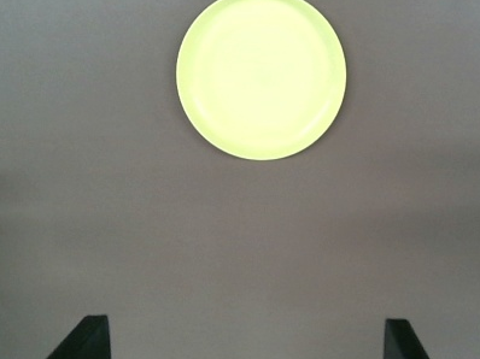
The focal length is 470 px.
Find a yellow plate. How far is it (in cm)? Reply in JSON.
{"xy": [261, 72], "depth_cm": 52.2}
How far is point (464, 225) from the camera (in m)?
0.572
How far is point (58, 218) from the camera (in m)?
0.565
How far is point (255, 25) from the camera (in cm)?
50.9
